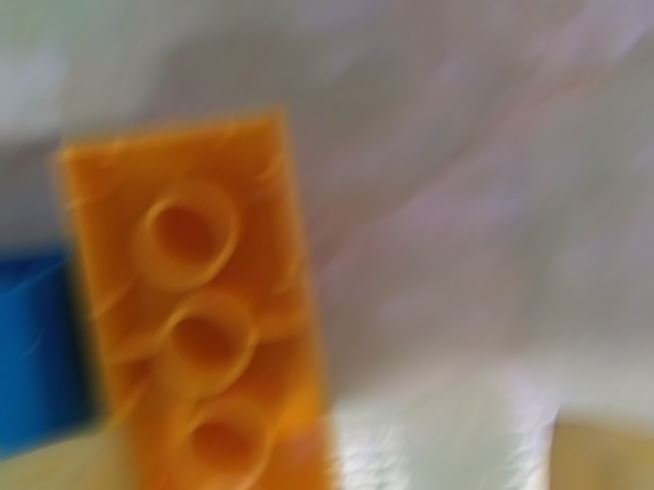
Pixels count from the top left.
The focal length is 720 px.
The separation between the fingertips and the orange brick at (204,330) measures 2.9 centimetres.
